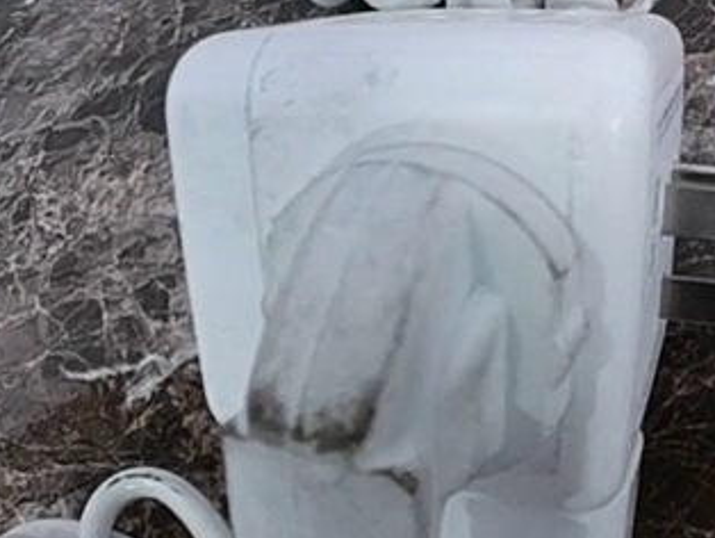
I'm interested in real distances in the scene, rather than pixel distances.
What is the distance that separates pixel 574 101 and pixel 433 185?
1.7 centimetres

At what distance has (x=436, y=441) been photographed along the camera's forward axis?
0.069m

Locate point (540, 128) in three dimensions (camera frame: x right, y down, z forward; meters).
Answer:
(0.018, -0.014, 0.077)

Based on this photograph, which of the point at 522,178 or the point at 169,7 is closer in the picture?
the point at 522,178

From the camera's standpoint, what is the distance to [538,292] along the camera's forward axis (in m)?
0.078

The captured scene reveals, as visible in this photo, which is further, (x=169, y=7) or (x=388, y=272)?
(x=169, y=7)

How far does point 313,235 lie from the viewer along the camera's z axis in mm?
76

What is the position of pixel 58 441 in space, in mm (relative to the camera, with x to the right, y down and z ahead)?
(-68, 38, 165)

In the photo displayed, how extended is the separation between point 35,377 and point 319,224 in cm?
12.1

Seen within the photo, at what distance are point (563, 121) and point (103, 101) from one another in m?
0.139

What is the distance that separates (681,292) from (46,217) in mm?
144

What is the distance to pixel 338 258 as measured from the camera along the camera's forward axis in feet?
0.235

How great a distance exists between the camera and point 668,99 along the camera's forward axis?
0.086 metres

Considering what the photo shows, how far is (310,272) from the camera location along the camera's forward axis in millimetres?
72

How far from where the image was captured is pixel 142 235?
17.2cm

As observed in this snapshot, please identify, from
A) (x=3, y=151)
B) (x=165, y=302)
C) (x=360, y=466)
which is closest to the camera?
(x=360, y=466)

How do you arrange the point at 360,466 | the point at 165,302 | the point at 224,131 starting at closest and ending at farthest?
1. the point at 360,466
2. the point at 224,131
3. the point at 165,302

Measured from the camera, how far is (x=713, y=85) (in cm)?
15.0

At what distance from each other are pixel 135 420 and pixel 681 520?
0.372 feet

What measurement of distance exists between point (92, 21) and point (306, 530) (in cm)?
16.7

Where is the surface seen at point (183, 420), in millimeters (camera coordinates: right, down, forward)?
(-37, 32, 159)

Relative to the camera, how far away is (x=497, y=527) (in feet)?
0.316
